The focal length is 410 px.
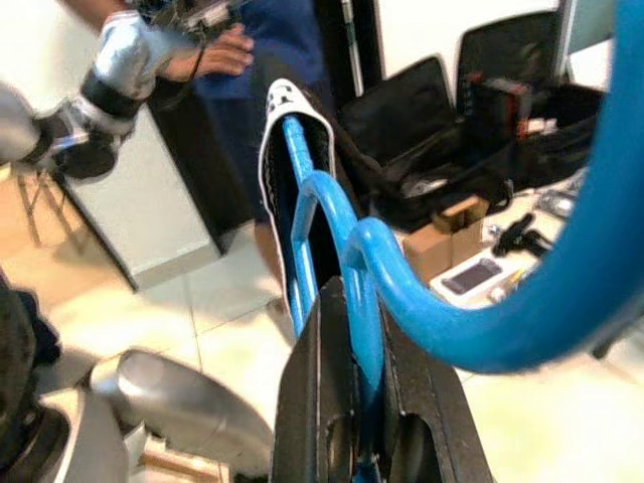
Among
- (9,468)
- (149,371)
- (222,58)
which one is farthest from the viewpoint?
(222,58)

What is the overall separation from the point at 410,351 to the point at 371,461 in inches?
0.80

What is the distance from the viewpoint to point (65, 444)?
1.081ft

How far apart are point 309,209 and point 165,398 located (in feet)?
1.291

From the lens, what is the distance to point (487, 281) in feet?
3.744

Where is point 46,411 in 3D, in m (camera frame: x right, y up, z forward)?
(-0.232, -0.147, 0.338)

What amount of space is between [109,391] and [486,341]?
0.442m

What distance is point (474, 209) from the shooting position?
114.9 cm

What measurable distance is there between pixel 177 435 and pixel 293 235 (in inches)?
16.17

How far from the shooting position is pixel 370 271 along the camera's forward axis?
62 mm

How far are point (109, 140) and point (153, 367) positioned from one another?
253mm

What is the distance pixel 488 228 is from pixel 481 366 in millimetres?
1352

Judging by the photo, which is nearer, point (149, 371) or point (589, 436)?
point (149, 371)

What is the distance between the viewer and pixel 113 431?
37.1cm

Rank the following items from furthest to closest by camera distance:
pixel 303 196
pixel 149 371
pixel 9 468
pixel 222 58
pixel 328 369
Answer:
pixel 222 58, pixel 149 371, pixel 9 468, pixel 303 196, pixel 328 369

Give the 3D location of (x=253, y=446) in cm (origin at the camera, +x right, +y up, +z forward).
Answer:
(-9.2, -27.7, 53.1)

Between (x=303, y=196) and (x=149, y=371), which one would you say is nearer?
(x=303, y=196)

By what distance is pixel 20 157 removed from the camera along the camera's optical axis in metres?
0.398

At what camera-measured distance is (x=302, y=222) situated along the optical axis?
0.426 ft

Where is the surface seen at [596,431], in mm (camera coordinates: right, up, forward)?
(587, -420, 869)

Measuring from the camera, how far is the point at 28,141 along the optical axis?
393mm

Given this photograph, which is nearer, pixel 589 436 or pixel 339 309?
pixel 339 309

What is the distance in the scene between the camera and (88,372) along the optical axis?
16.53 inches
